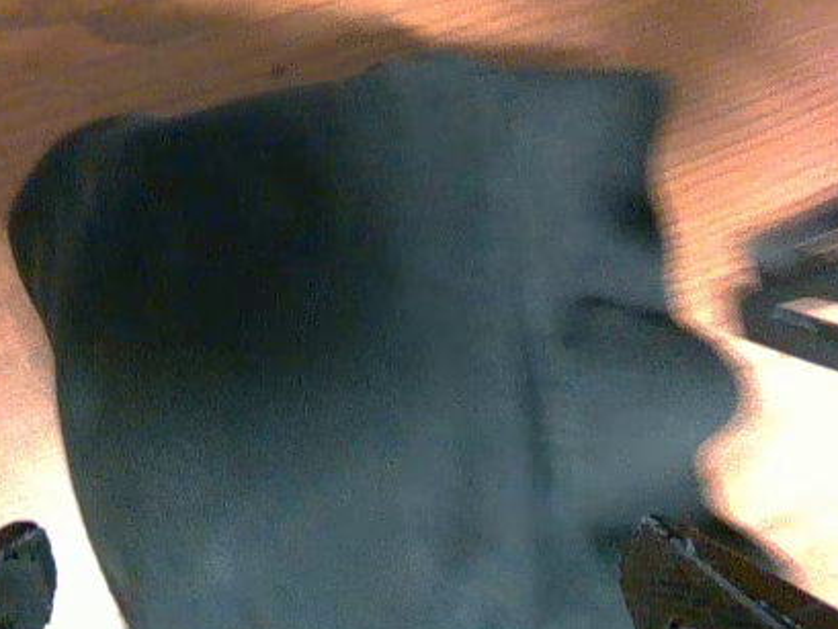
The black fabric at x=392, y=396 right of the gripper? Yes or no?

Yes

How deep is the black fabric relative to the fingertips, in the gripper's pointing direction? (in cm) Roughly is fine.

Approx. 10 centimetres

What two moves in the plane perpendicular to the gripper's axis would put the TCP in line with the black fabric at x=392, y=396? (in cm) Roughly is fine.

Right: 2 centimetres / down: 4 centimetres

